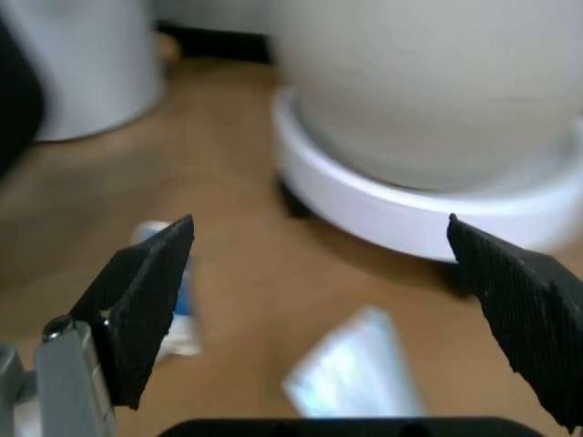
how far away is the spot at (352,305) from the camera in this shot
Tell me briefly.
332 mm, roughly.
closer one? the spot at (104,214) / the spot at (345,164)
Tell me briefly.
It's the spot at (345,164).
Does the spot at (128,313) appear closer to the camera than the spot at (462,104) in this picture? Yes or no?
Yes
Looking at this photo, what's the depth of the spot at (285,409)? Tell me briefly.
Somewhere near 267 mm.
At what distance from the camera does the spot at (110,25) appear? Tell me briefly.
Close to 585 mm.
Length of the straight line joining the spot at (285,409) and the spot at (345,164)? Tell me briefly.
About 191 mm, straight-line.
